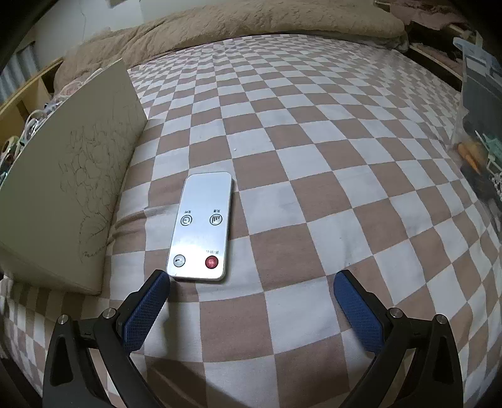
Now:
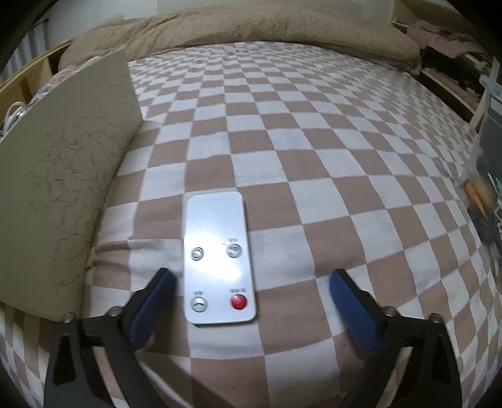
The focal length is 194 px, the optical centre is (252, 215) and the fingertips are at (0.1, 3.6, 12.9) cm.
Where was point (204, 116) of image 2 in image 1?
[201, 108]
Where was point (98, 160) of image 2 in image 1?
[113, 153]
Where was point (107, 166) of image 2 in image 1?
[121, 158]
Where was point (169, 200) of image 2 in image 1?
[177, 175]
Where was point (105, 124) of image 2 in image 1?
[116, 123]
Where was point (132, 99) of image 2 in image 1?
[136, 101]
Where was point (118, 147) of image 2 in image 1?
[128, 143]
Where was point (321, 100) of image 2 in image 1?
[306, 82]
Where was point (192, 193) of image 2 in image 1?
[194, 170]
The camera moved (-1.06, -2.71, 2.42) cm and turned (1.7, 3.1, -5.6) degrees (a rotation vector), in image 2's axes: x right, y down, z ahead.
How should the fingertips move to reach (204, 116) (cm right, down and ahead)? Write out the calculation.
Same point in image 1: (201, 108)
Lens distortion: too large to triangulate
Estimated depth ≈ 21.1 cm
Right of the camera ≈ -6.0 cm
Down from the camera ≈ -12.2 cm
From the fingertips = (right, down, depth) − fingertips = (-6.0, -12.2, 21.1) − (0.1, 3.6, 12.9) = (-6.1, -15.8, 8.2) cm
Would closing now pinch that exact spot? no
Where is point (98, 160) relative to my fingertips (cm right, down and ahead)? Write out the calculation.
Same point in image 1: (113, 153)
Lens distortion: too large to triangulate
Estimated depth ≈ 13.5 cm
Right of the camera ≈ -14.6 cm
Down from the camera ≈ -5.2 cm
From the fingertips = (right, down, depth) − fingertips = (-14.6, -5.2, 13.5) − (0.1, 3.6, 12.9) = (-14.7, -8.8, 0.6) cm
Would closing now pinch that exact spot? no
